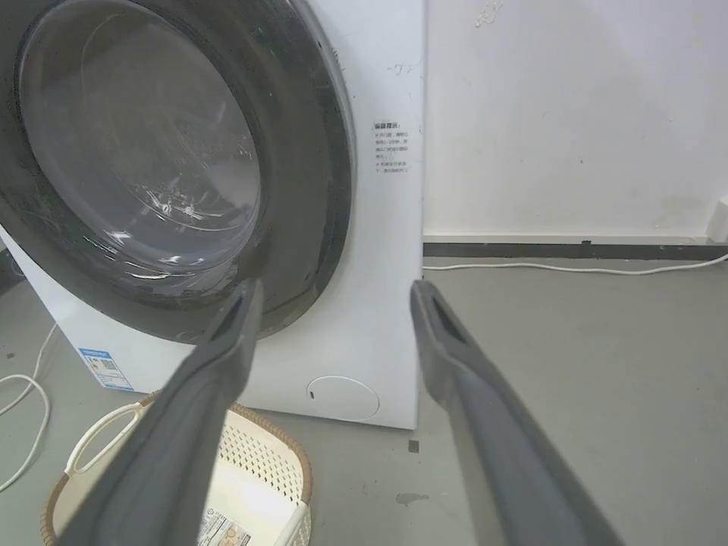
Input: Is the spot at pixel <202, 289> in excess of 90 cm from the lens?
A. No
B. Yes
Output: A
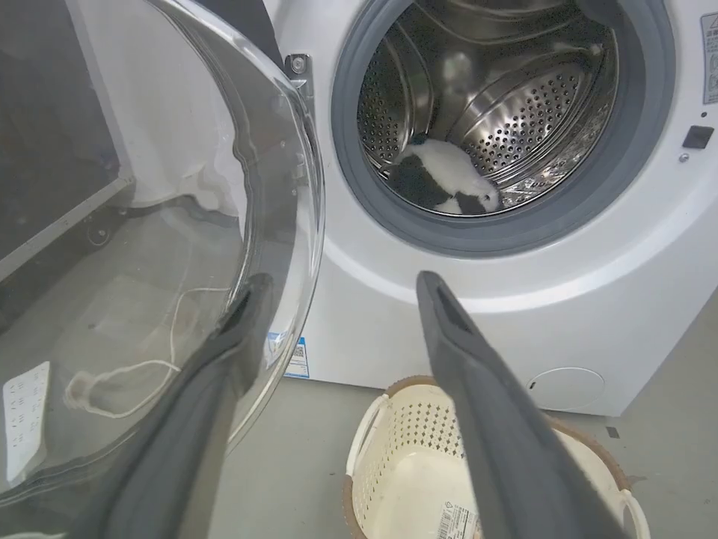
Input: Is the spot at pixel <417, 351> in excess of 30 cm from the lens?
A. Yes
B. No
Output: A
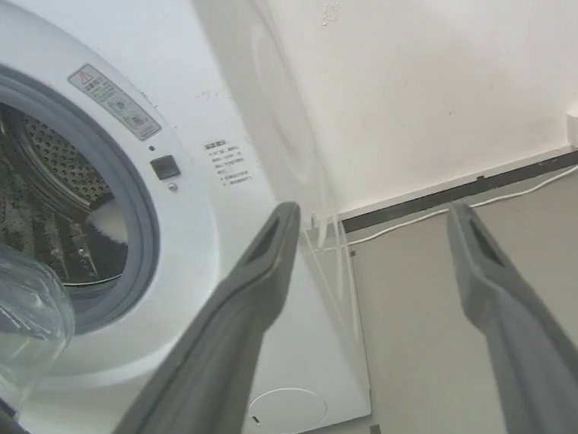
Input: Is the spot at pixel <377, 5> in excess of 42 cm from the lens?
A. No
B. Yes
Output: B
